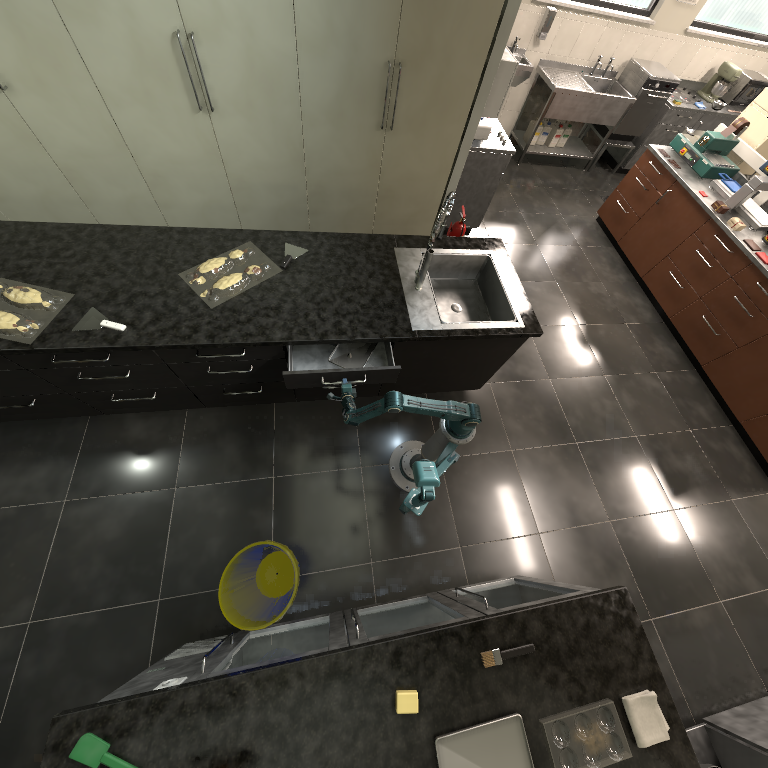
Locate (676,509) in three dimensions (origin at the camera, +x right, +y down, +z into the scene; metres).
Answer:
(2.310, 0.991, 2.444)

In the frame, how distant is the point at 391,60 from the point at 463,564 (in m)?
3.193

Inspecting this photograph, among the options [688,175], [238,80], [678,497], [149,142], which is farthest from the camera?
[688,175]

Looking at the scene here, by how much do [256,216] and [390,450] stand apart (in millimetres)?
2246

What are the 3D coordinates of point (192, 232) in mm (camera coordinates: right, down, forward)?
(-1104, -874, 1784)

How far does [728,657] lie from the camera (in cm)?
202.0

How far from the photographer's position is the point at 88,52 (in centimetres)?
167.9

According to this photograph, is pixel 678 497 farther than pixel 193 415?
Yes

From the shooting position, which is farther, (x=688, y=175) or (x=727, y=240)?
(x=688, y=175)

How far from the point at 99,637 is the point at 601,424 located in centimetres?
369.3

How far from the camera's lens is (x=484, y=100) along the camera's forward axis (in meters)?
2.123

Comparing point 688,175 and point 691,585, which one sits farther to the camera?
point 688,175

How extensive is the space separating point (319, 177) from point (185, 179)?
3.219ft

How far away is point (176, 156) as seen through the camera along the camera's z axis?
7.086ft

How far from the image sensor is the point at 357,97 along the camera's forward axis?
2012mm

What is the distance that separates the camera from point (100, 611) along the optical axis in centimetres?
167.3

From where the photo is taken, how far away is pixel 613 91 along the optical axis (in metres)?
4.236

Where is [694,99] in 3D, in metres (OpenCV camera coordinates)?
(4.319, -3.958, 4.304)

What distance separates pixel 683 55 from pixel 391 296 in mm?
6054

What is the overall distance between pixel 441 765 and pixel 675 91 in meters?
7.352

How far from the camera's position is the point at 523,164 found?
4600 millimetres

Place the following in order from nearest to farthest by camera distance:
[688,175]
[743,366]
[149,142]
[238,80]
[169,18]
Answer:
[169,18], [238,80], [149,142], [743,366], [688,175]

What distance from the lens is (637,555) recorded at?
223.3cm
